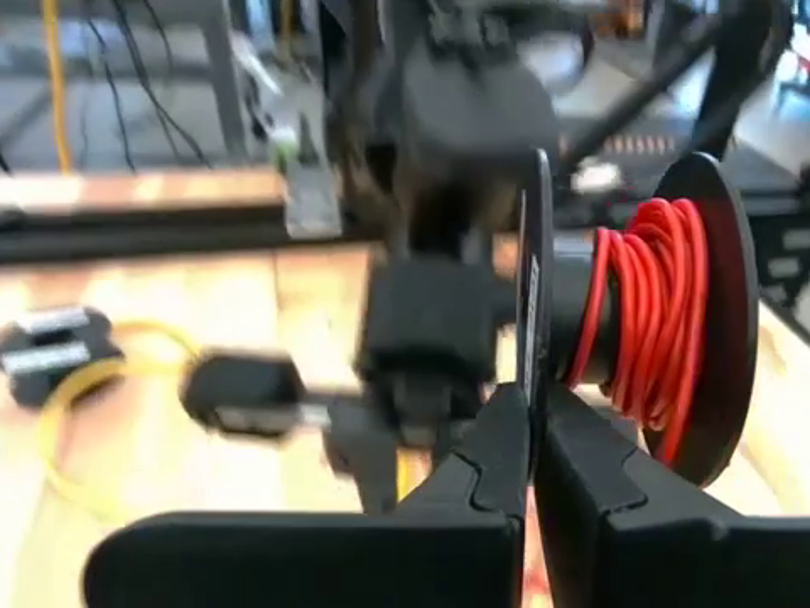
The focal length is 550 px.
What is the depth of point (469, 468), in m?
0.067
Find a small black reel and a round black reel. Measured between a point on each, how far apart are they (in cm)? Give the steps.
Small black reel: at (58, 338), depth ≈ 36.2 cm
Round black reel: at (696, 179), depth ≈ 11.7 cm
Gap in the image plane ≈ 33.2 cm
Depth gap = 36.2 - 11.7 = 24.5 cm
Straight-line distance = sqrt(gap in the image plane^2 + depth gap^2) = sqrt(33.2^2 + 24.5^2) = 41.3 cm
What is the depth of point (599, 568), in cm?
6.2
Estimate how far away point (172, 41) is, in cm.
177.0
